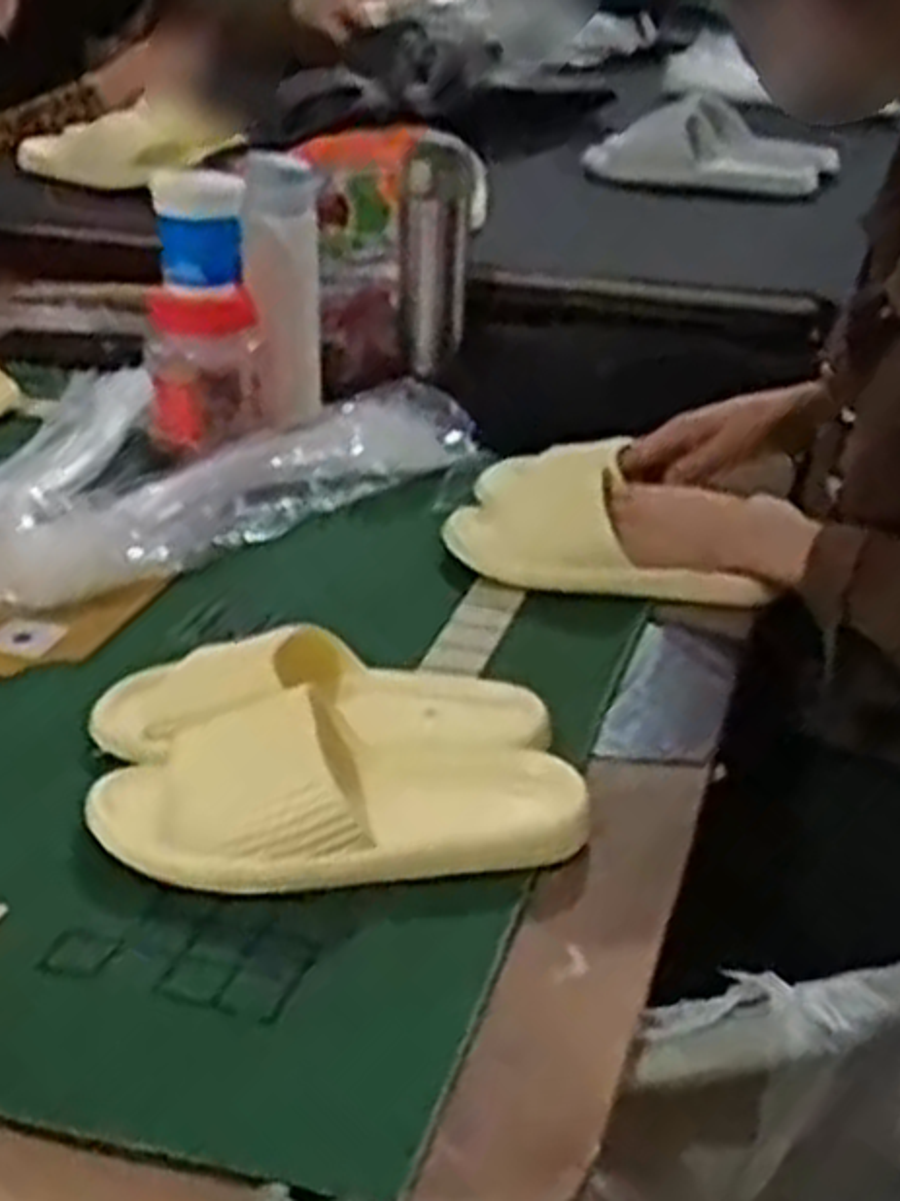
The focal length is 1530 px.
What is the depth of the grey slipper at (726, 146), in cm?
185.6
